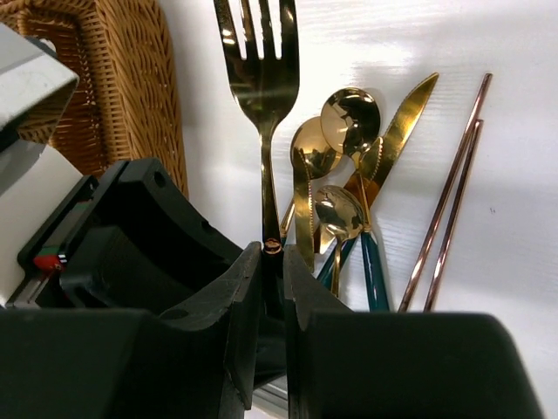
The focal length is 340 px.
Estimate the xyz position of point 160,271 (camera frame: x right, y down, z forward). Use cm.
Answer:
(-4.6, 2.3, 12.5)

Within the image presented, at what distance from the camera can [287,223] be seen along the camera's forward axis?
0.285 metres

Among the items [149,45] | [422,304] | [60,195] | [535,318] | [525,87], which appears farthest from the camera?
[149,45]

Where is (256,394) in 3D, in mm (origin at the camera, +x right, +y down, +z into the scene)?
(-34, 213, 387)

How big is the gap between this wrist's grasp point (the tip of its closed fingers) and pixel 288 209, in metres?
0.136

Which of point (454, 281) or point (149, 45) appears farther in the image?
point (149, 45)

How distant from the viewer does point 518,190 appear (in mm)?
205

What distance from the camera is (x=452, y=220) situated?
22.7 cm

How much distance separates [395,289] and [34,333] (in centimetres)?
25.9

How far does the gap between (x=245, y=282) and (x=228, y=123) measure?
8.63 inches

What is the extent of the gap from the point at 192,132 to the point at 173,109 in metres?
0.025

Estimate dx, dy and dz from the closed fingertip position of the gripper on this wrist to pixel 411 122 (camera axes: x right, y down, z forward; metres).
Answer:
(0.087, -0.074, 0.073)

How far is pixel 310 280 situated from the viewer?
0.329 feet

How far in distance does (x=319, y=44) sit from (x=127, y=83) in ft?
0.475

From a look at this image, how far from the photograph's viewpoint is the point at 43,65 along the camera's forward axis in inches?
3.58

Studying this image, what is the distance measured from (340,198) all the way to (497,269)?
113 mm

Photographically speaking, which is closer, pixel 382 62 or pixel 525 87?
pixel 525 87

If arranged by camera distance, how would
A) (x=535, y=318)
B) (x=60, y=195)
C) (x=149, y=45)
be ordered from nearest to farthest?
1. (x=60, y=195)
2. (x=535, y=318)
3. (x=149, y=45)

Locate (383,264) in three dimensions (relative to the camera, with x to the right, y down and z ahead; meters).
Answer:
(0.074, 0.044, 0.262)

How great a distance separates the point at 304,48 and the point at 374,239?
0.483 ft

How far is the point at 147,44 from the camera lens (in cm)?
27.8

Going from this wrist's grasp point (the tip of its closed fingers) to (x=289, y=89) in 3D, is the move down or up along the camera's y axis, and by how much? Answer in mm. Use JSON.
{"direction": "up", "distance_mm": 67}

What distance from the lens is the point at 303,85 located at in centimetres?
25.2

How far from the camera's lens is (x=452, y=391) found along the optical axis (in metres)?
0.029

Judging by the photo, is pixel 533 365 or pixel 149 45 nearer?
pixel 533 365

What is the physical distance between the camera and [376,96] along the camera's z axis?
229 millimetres

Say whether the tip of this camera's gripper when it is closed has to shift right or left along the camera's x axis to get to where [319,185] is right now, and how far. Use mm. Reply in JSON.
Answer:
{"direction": "right", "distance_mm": 31}
